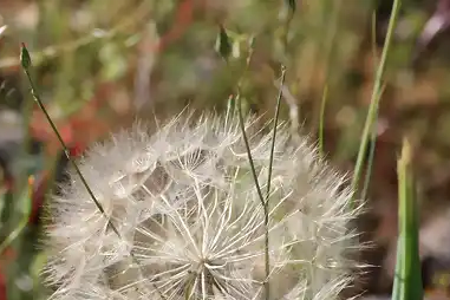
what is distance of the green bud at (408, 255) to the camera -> approximately 33.5 centimetres
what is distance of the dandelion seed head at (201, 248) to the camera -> approximately 41.7 centimetres
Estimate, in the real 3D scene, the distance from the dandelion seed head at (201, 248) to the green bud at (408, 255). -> approximately 9.7 centimetres
